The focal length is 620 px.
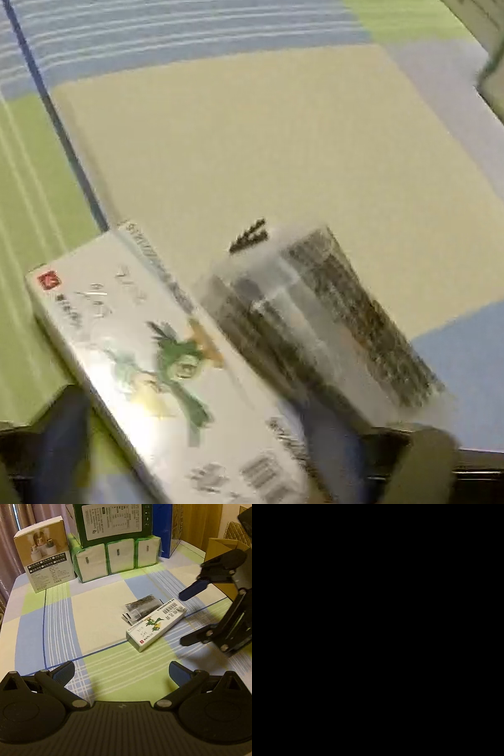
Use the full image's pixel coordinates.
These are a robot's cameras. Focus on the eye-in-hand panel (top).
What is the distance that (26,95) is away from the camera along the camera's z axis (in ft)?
0.744

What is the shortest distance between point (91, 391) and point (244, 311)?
0.050m

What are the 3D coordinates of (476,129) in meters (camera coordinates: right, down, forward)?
(0.113, -0.061, 0.298)

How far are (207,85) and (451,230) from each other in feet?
0.391

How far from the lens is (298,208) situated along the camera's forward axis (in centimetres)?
23.7

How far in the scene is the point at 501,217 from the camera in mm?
270

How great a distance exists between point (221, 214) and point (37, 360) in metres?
0.084

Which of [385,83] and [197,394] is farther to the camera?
[385,83]

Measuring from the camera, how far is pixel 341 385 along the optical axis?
0.575 feet

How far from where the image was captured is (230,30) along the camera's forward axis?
0.281 m

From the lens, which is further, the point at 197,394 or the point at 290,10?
the point at 290,10

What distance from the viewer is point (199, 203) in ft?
0.734

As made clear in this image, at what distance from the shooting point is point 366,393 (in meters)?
0.176

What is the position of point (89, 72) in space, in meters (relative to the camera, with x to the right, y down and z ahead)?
(-0.065, -0.073, 0.242)

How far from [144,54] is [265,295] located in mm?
131

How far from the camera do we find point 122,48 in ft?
0.836

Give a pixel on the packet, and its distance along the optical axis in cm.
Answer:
(331, 331), 18.4 cm

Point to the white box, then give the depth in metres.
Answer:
(170, 367), 0.161 metres

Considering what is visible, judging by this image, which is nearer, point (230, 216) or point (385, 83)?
point (230, 216)
